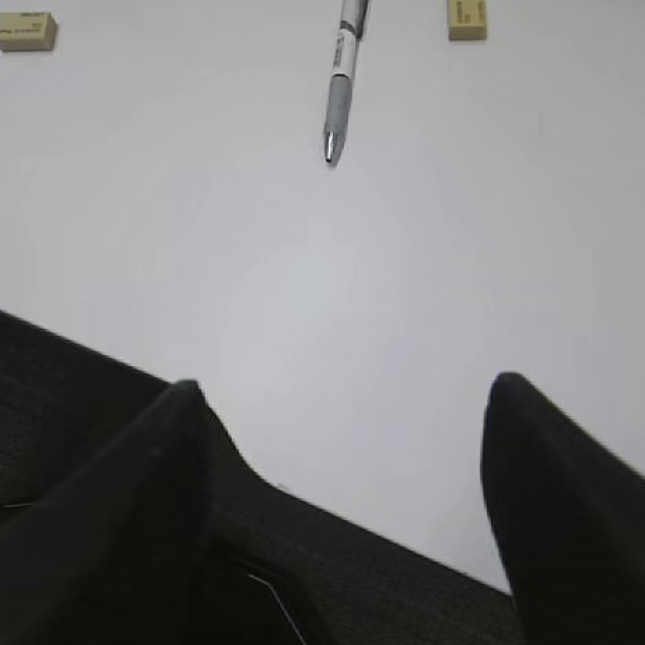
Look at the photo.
Which side of the pen at (334,125) is the small yellow eraser at (468,13) on, left or right?
Answer:
Right.
If the photo were rotated 90 degrees counterclockwise, would the small yellow eraser at (468,13) appear above or below the pen at (334,125)?
Answer:
Above.
With a gradient filter shading the upper part of the frame, which of the small yellow eraser at (468,13) or the pen at (334,125) receives heavier shading?
Answer:
The small yellow eraser.
Trimming the image from the bottom edge upward, which of the pen at (334,125) or the small yellow eraser at (468,13) stays visible longer?
Answer:
The small yellow eraser.
